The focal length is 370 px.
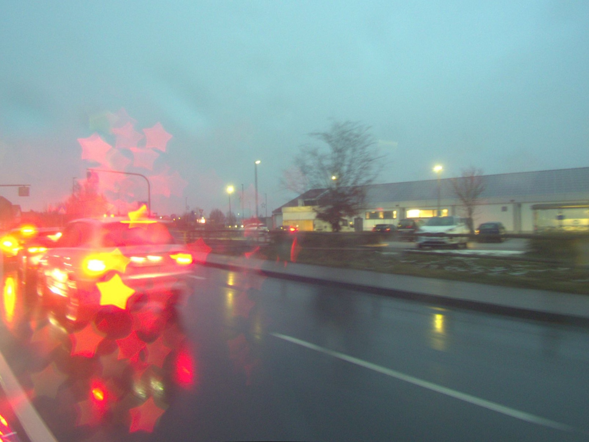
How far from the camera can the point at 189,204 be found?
60966mm

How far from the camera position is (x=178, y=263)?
19.3 ft

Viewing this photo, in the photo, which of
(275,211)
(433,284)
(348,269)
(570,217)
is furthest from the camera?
(275,211)

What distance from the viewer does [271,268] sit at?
12.4 meters

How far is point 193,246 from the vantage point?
601 centimetres

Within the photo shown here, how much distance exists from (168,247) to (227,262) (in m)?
9.02

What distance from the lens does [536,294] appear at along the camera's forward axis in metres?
7.87

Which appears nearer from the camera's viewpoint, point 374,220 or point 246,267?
point 246,267

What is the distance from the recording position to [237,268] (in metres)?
12.7

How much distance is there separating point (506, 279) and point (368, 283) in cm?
297

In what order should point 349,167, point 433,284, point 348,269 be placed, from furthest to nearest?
point 349,167, point 348,269, point 433,284

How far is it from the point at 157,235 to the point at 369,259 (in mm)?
13919

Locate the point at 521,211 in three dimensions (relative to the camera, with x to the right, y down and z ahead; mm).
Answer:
(23769, -942, 40332)

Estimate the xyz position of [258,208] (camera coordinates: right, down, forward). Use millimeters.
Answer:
(-2831, -957, 28382)

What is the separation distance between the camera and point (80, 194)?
34744mm

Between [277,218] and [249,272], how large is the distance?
5318 centimetres

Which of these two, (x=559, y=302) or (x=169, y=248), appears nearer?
(x=169, y=248)

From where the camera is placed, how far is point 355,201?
68.3 feet

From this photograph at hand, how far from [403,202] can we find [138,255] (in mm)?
44666

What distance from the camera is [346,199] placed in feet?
69.5

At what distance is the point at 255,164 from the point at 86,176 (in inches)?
530

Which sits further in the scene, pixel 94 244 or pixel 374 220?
pixel 374 220

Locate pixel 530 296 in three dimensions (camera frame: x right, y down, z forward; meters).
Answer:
(4.68, 1.46, 7.63)
